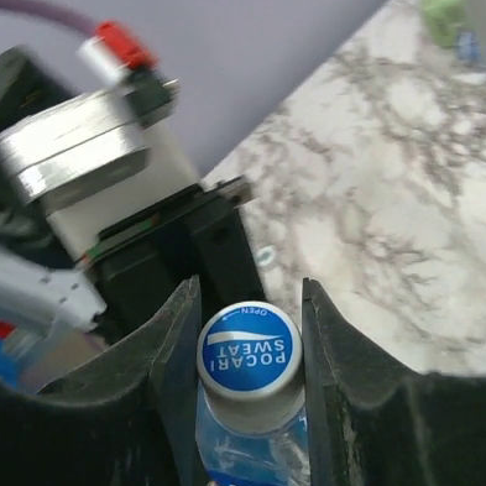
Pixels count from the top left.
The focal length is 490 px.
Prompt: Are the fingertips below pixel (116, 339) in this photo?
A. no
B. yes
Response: A

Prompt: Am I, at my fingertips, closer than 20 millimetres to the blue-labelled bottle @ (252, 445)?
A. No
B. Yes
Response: A

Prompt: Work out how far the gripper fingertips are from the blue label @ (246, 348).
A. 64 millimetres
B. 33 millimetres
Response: B

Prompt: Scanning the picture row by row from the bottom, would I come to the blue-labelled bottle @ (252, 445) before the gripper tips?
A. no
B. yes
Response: B

